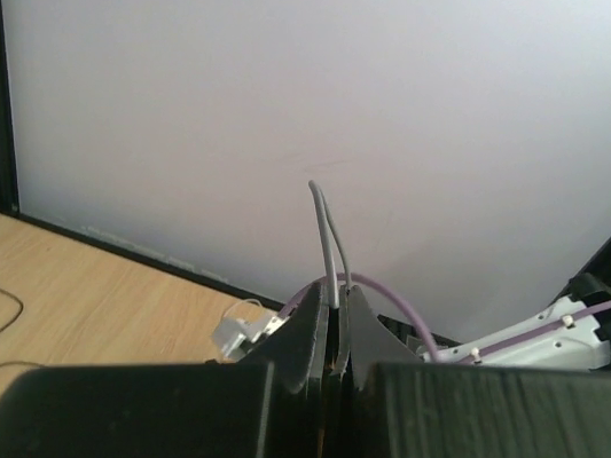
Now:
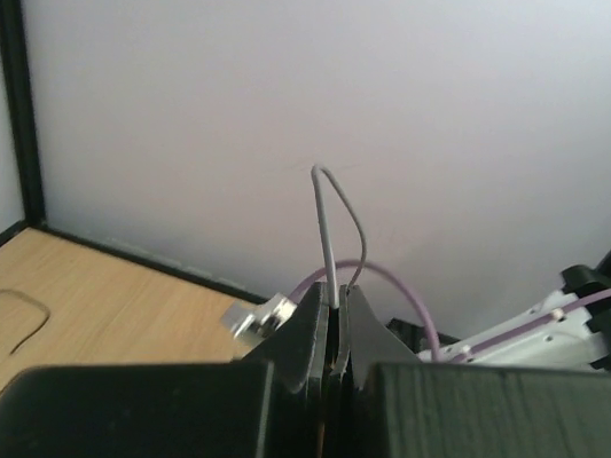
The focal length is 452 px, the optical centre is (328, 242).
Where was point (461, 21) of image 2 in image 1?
[465, 18]
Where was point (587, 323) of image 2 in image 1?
[595, 331]
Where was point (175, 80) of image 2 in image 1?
[165, 64]
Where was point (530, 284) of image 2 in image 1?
[516, 284]
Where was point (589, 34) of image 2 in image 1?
[590, 39]
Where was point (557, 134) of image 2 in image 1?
[552, 137]
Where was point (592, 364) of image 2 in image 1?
[594, 369]
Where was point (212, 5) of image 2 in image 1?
out of view
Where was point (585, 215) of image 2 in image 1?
[574, 218]
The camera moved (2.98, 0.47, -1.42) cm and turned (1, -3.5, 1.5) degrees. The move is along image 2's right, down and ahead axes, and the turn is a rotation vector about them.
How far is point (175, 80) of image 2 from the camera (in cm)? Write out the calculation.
Same point in image 1: (165, 64)
Lens distortion: small
Without the rotation = (165, 64) rotated by (-1, 3.5, -1.5) degrees = (192, 80)
Disparity in x = 192 - 175 = 17 px
Pixels from centre = 192 - 328 = -136 px
Depth = (focal length · move right - pixels from centre · move ahead) / disparity = (452 · 2.98 - (-136) · (-1.42)) / 17 = (1346.96 - 193.12) / 17 = 1153.84 / 17 = 67.9 cm
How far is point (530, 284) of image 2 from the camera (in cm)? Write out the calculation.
Same point in image 1: (516, 284)
Lens distortion: small
Without the rotation = (516, 284) rotated by (-1, 3.5, -1.5) degrees = (551, 288)
Disparity in x = 551 - 530 = 21 px
Pixels from centre = 551 - 328 = 223 px
Depth = (focal length · move right - pixels from centre · move ahead) / disparity = (452 · 2.98 - 223 · (-1.42)) / 21 = (1346.96 - (-316.66)) / 21 = 1663.62 / 21 = 79.2 cm
